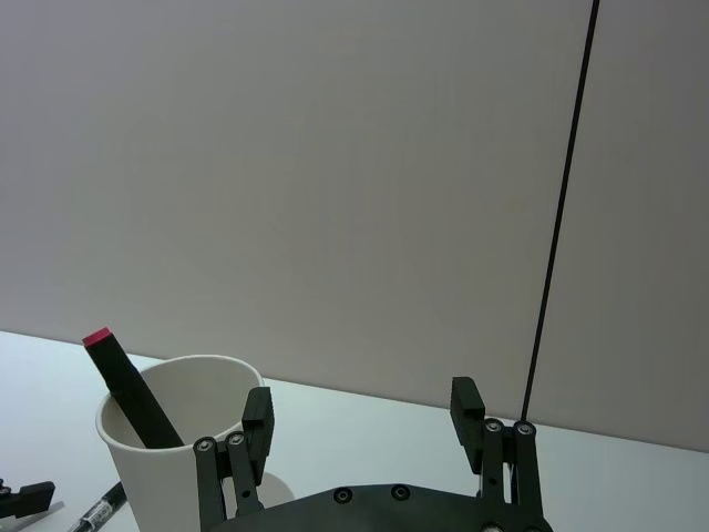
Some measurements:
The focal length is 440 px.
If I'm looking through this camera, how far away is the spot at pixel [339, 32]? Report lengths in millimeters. 324 mm from the camera.
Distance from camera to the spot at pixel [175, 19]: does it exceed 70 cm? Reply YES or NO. NO.
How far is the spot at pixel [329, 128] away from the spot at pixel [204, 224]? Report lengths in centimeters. My estimate is 15.5 cm.
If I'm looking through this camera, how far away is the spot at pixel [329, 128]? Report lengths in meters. It's roughly 0.351 m from the lens.
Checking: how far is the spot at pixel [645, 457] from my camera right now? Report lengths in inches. It's roughly 14.1 in from the lens.
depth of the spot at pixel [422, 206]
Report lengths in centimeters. Its depth is about 35.4 cm.
